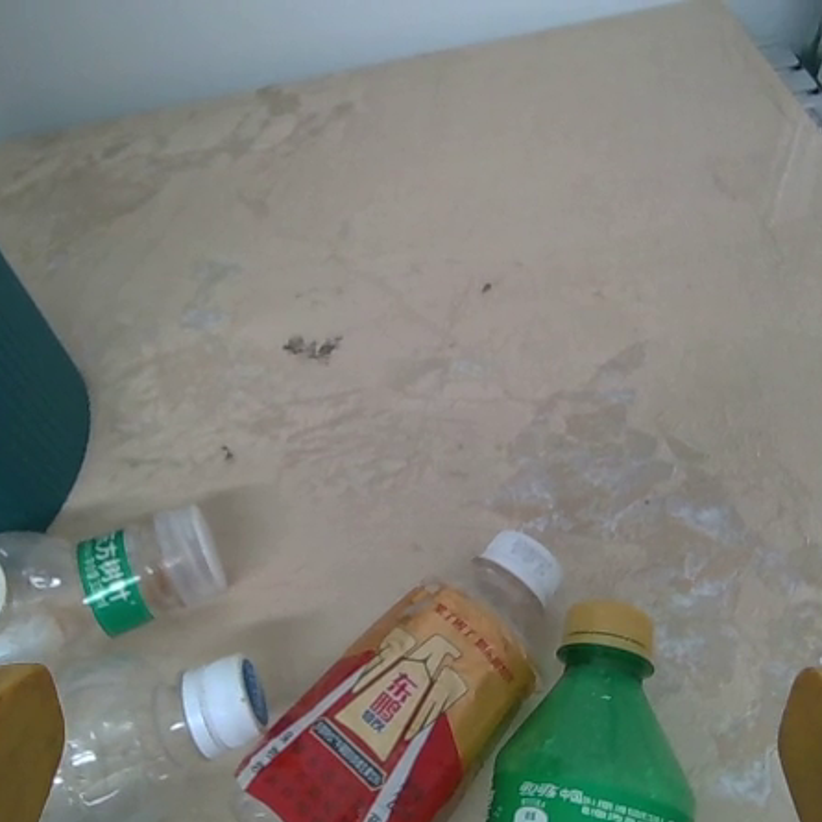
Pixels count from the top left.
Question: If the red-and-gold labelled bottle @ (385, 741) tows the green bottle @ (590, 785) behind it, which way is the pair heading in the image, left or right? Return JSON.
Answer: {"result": "left"}

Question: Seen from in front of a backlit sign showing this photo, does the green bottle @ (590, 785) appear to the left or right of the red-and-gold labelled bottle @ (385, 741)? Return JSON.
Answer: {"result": "right"}

